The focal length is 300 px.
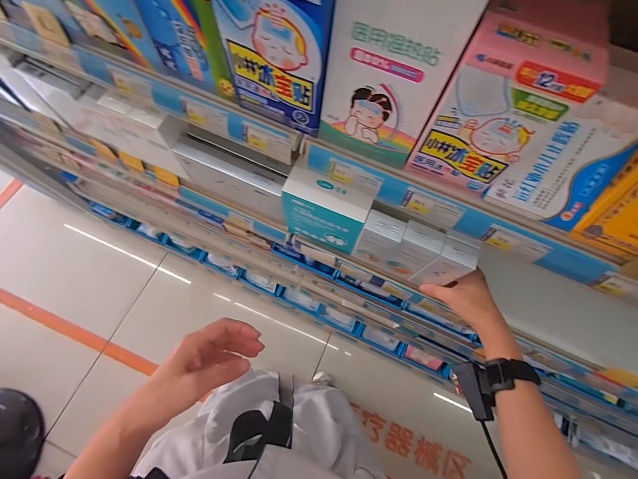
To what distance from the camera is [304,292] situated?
0.962 m

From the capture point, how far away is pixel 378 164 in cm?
33.0

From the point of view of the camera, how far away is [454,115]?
0.248 m

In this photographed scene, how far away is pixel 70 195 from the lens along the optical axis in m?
1.096

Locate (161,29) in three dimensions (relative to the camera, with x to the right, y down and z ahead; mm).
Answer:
(-159, -213, 302)

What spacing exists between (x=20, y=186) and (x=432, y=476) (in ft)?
6.705

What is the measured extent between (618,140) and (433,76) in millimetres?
179

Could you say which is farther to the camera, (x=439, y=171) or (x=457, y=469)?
(x=457, y=469)

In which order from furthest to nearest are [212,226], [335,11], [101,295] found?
[101,295]
[212,226]
[335,11]

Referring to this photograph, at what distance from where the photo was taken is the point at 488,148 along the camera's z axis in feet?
0.867

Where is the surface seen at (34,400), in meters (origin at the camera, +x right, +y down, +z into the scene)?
(-1.051, 0.594, 1.103)

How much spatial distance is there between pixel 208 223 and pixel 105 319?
5.462ft

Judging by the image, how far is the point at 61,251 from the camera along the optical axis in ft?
5.316

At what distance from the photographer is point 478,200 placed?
1.046 ft

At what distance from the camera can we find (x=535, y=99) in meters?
0.214

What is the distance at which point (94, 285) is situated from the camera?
1792 millimetres

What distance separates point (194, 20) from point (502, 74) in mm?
267

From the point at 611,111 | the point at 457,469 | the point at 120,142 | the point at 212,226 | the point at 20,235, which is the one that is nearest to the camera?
the point at 611,111

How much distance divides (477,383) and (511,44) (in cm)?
37.7

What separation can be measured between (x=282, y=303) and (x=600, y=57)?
1.059 m

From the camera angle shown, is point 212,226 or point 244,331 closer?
point 244,331

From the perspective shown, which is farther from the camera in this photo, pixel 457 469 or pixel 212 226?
pixel 457 469

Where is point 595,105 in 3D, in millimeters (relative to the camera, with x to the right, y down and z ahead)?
(239, -116, 259)
